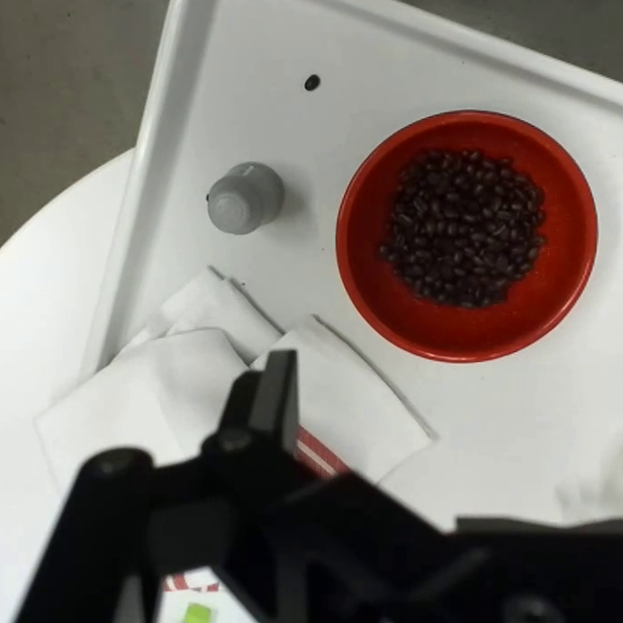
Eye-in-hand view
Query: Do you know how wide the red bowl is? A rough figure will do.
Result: Approx. 16 cm
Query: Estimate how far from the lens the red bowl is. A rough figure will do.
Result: Approx. 46 cm
